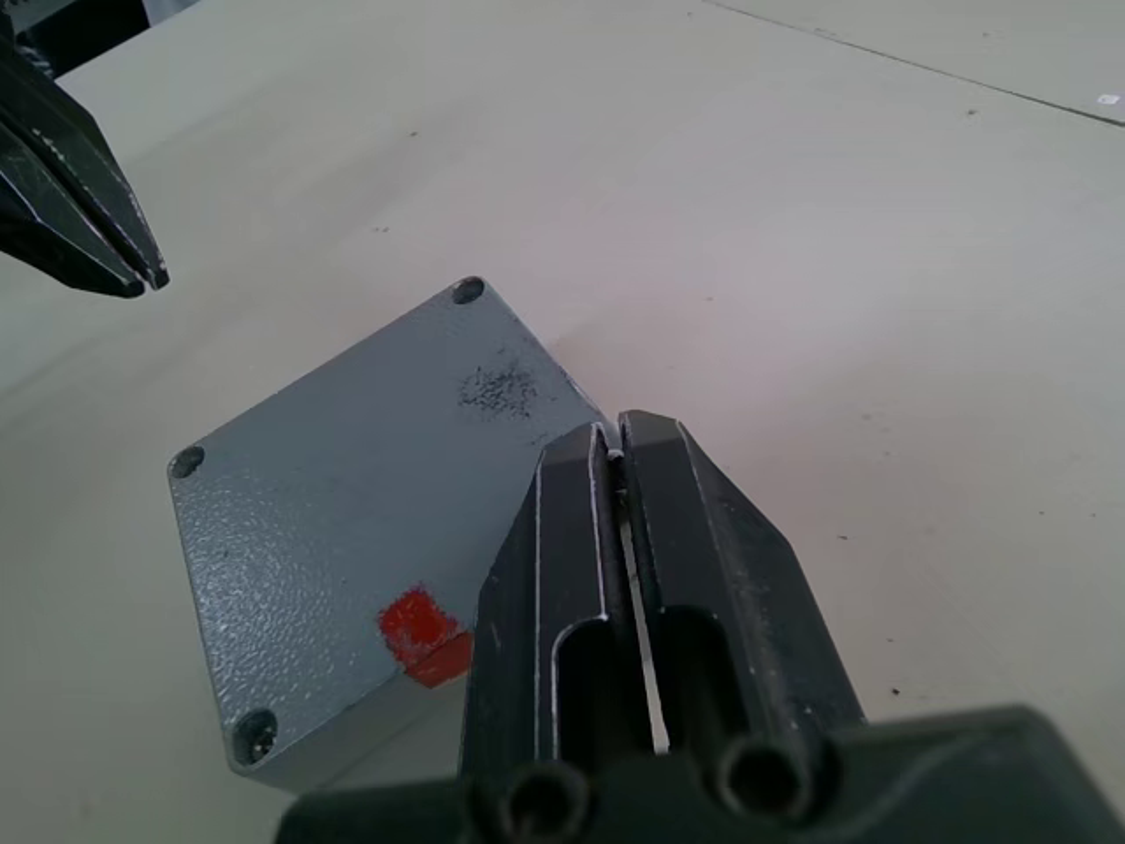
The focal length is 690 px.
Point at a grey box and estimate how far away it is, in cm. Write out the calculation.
Pixel: (348, 509)
Endpoints: (204, 647), (594, 409)
Apparent size = √((594 − 204)² + (647 − 409)²) = 457 px
Real size ≈ 7.3 cm
Depth = focal length × real size ÷ apparent size = 690 × 7.3 ÷ 457 = 11.0 cm
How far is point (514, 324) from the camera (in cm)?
13.4
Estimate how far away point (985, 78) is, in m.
0.24
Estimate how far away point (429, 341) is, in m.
0.14
